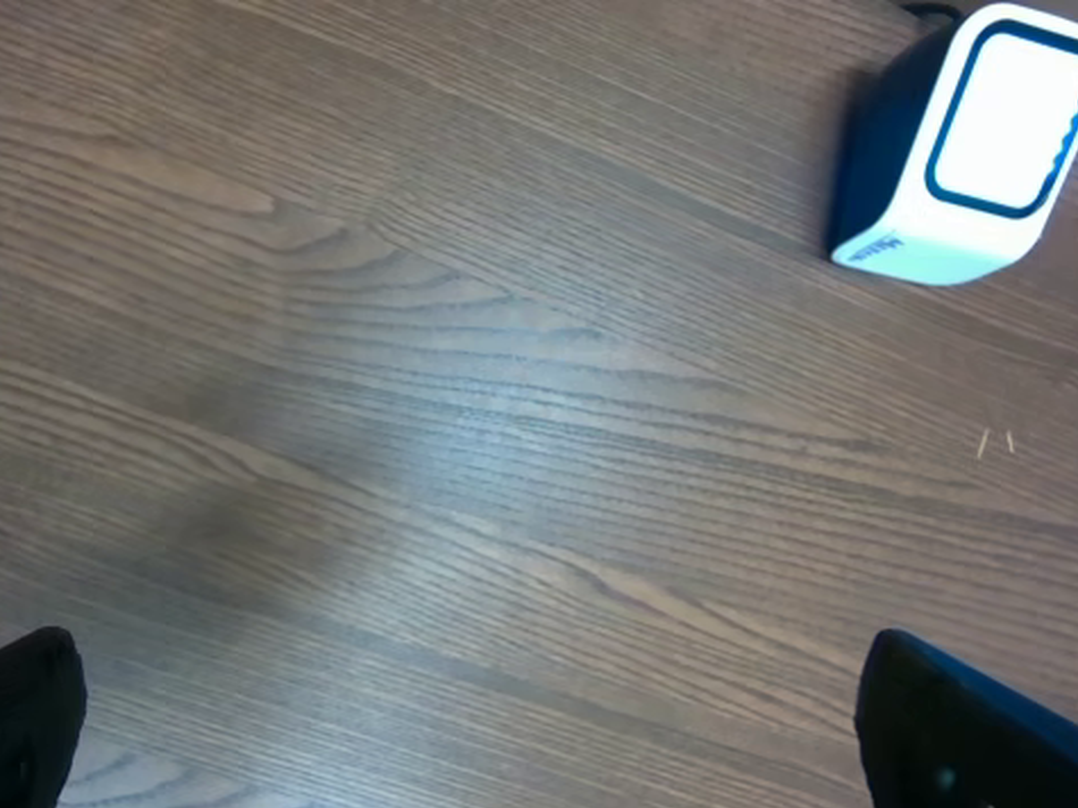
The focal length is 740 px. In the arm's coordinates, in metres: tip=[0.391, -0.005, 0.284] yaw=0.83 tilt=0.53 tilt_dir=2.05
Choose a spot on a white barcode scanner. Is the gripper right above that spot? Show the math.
White barcode scanner: at (972, 114)
Where the gripper would land: (347, 496)
Offset right in the picture ≈ 0.297 m
Offset up in the picture ≈ 0.191 m
Picture right, in the arm's axes = (cos(yaw), sin(yaw)) = (cos(0.83), sin(0.83)) = (0.675, 0.738)
Picture up, in the arm's axes = (-sin(yaw), cos(yaw)) = (-0.738, 0.675)
Move = offset right · picture right + offset up · picture up = 0.297 · (0.675, 0.738) + 0.191 · (-0.738, 0.675) = (0.060, 0.348) m
Goal = tip + move = (0.391, -0.005) + (0.060, 0.348) = (0.451, 0.343) m
Distance to move = √(0.060² + 0.348²) = 0.353 m
Lined up (within 0.02 m)? 0.353 ≥ 0.02, so no
